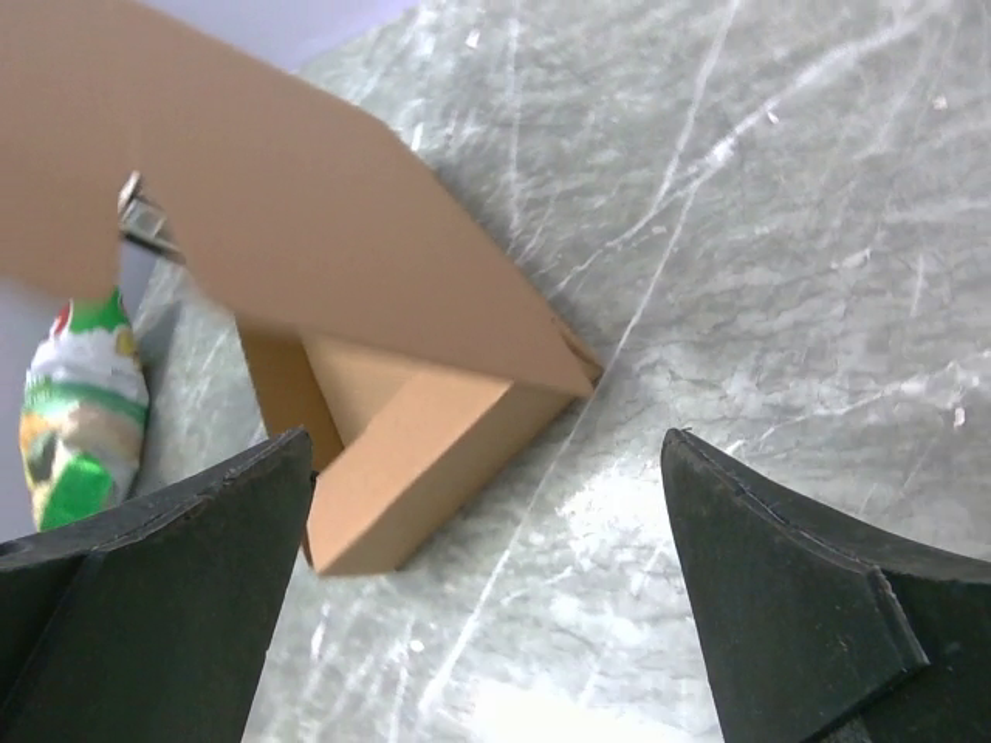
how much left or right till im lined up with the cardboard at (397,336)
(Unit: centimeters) Left by 3.6 cm.
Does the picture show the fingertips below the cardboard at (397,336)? Yes.
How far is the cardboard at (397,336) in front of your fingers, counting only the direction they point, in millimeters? 70 mm.
